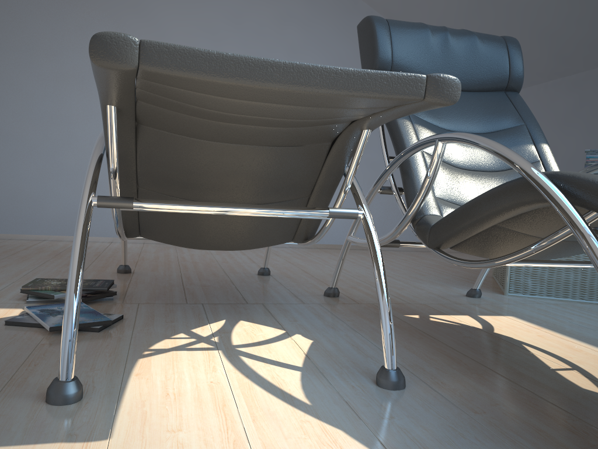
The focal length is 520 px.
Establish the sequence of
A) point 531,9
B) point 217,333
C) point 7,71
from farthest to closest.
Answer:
1. point 7,71
2. point 531,9
3. point 217,333

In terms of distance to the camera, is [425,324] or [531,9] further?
[531,9]

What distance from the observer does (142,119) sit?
131 centimetres

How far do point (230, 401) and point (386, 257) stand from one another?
320 cm

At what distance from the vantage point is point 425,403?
1203 millimetres

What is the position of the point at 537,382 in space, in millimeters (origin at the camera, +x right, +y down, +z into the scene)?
(642, 423, 1393)

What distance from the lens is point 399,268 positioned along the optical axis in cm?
361

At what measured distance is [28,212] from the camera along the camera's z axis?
4.04 m

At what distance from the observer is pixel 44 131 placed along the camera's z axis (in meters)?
4.03

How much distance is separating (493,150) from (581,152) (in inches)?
122

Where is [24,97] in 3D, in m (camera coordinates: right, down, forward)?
(-2.11, -0.97, 3.98)

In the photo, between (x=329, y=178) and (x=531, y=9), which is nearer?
(x=329, y=178)

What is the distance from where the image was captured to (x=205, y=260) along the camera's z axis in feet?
11.3

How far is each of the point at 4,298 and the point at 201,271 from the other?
1.11 meters

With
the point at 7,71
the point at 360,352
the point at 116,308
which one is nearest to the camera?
the point at 360,352

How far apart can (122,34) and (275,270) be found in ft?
8.03

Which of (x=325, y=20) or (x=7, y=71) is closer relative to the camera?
(x=7, y=71)

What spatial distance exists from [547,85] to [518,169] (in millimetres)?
3574

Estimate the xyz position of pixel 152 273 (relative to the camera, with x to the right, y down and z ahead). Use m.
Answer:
(-0.79, 0.26, 2.81)

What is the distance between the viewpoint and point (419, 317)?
2.09m

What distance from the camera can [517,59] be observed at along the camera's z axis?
2291mm

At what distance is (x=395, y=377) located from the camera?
50.4 inches

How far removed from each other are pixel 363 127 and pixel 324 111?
339 millimetres
